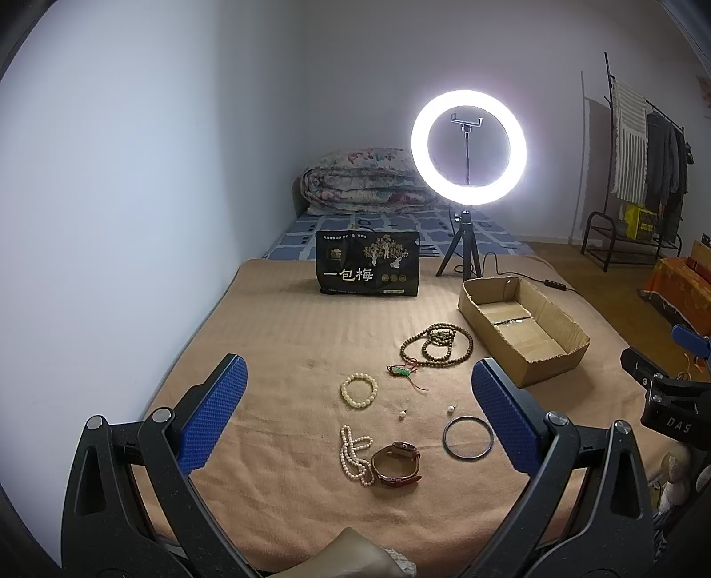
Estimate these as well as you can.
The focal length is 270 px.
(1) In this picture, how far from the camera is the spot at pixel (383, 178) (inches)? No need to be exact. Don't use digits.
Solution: Fifty inches
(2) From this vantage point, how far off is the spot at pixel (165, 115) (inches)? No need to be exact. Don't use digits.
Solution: Fourteen inches
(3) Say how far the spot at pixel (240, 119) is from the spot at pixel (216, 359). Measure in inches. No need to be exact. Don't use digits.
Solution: Twenty-seven inches
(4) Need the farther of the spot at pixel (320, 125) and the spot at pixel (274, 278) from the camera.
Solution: The spot at pixel (320, 125)
